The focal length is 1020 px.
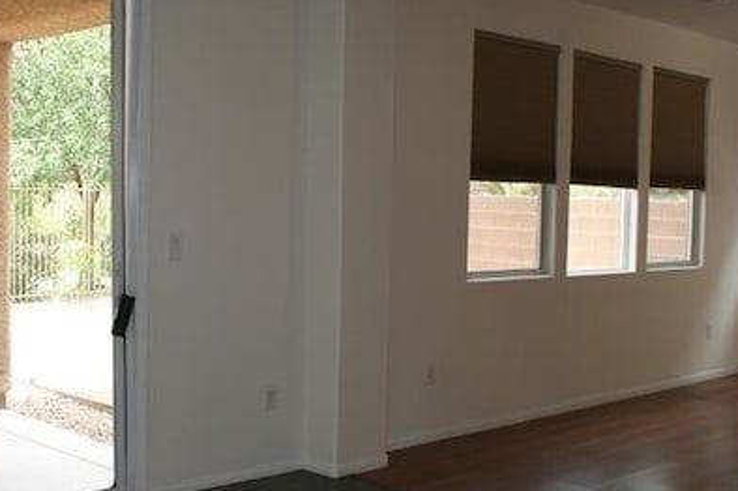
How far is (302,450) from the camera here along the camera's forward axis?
5.03 m

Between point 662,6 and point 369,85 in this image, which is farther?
point 662,6

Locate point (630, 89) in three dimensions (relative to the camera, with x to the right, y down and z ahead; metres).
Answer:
(1.74, -1.05, 6.95)

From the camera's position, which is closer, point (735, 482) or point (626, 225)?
point (735, 482)

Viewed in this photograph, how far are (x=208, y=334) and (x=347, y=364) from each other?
0.72 metres

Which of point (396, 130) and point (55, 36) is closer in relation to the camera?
point (55, 36)

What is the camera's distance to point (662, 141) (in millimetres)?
7302

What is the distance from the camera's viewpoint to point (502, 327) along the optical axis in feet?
19.7

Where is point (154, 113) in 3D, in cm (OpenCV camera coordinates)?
(-93, -57, 435)

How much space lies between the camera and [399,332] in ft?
17.7

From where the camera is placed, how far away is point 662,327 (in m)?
7.40

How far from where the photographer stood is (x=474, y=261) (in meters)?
5.94

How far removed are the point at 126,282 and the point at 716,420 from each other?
399 centimetres

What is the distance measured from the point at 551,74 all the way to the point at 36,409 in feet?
12.1

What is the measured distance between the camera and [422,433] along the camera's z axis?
18.3ft

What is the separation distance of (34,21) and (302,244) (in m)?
1.66

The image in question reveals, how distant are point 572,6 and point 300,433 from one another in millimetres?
3182

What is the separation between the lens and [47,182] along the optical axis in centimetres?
411

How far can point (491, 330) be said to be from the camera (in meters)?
5.94

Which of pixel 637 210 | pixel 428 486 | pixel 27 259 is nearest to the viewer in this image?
pixel 27 259

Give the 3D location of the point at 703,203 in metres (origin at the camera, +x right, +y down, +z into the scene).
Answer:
(2.50, -0.32, 7.83)

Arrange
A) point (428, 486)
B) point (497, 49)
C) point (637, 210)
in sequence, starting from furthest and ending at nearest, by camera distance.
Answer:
point (637, 210)
point (497, 49)
point (428, 486)

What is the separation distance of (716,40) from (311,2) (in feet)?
13.4
